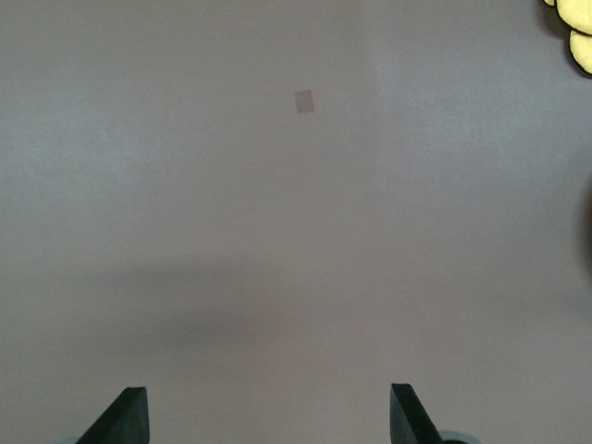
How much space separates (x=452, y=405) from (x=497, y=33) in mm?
524

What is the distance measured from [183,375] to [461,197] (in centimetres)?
48.9

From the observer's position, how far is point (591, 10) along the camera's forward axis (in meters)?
0.50

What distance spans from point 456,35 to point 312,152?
24.3 cm

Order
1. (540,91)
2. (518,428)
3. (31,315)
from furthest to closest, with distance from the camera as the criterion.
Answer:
(31,315) → (518,428) → (540,91)

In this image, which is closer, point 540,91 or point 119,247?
point 540,91

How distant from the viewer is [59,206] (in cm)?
61.2

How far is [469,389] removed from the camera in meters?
0.59

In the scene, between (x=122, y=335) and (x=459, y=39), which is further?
(x=122, y=335)

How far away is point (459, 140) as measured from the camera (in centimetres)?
56.0

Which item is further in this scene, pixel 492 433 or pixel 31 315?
pixel 31 315

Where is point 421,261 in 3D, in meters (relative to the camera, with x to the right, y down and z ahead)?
(0.178, 0.057, 0.579)

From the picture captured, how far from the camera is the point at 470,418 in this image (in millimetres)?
594

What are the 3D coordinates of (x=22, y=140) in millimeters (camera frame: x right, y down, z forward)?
(-404, -121, 606)

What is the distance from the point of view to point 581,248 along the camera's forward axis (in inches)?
22.06

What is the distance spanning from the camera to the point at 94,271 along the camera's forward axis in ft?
2.02

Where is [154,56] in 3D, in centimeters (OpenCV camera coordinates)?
(-19.8, -23.1, 58.0)

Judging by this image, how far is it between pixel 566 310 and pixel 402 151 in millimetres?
324

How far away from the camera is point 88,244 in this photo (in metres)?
0.61

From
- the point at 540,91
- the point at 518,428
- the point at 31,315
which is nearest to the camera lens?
the point at 540,91

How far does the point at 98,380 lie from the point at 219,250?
0.953 ft

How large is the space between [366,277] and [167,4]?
470mm

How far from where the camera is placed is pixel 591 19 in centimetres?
50.6
